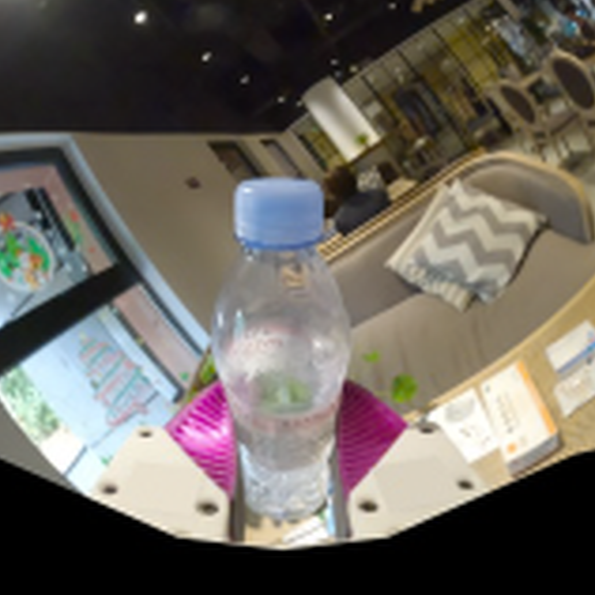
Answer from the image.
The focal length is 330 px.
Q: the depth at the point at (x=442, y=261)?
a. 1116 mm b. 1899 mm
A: a
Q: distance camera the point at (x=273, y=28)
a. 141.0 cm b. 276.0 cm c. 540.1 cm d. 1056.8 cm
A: b
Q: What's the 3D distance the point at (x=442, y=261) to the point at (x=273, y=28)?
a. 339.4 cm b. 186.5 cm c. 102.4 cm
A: a
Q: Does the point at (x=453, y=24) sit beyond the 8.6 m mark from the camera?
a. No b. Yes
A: a
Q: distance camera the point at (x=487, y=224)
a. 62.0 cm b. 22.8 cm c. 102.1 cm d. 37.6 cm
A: c
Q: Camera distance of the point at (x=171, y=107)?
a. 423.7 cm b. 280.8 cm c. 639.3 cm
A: b
